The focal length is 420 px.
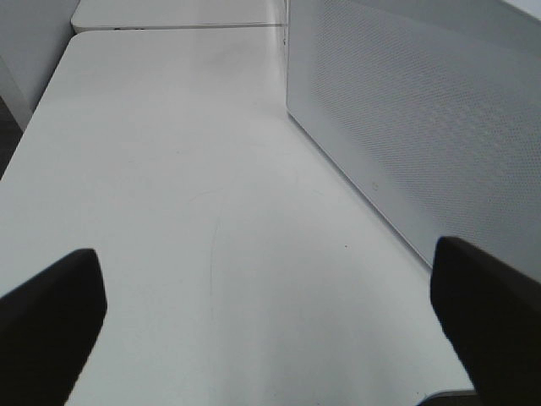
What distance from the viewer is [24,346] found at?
0.275ft

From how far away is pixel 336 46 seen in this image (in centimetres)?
39.3

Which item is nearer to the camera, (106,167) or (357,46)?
(357,46)

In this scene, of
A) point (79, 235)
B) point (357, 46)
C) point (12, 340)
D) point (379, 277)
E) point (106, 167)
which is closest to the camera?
point (12, 340)

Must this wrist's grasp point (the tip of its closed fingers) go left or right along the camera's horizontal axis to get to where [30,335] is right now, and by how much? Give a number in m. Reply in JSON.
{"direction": "left", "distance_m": 0.049}

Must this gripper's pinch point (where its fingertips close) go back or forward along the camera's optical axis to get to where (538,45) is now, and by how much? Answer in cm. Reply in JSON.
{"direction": "forward", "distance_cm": 10.7}

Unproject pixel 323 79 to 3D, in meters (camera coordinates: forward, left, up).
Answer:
(0.436, -0.057, 0.109)

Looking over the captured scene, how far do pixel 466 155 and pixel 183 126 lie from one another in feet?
1.162

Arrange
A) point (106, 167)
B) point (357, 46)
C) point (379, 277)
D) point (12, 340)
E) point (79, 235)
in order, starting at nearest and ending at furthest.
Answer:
point (12, 340) → point (357, 46) → point (379, 277) → point (79, 235) → point (106, 167)

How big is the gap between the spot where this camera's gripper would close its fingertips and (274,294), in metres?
0.277

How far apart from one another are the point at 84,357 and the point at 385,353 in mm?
299

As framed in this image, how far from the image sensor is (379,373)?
34.2cm

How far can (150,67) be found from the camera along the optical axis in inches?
24.91

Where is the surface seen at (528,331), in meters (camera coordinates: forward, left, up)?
(0.083, -0.051, -0.029)

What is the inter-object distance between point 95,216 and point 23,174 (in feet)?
0.393

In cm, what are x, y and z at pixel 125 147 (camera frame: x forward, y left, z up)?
(52.0, 17.8, 4.6)

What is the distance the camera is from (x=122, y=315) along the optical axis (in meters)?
0.377

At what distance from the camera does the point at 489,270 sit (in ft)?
0.321

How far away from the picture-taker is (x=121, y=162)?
1.650 feet

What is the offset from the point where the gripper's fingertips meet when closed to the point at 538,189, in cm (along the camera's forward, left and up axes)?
(14.0, -16.7, 2.9)

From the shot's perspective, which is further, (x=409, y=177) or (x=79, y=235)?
(x=79, y=235)

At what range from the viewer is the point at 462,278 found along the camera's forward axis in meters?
0.107

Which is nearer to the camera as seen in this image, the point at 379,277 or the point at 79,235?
the point at 379,277

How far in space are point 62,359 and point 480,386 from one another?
100 millimetres

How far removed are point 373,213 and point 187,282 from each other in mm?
206

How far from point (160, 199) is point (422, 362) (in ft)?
0.995

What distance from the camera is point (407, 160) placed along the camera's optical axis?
1.190 ft
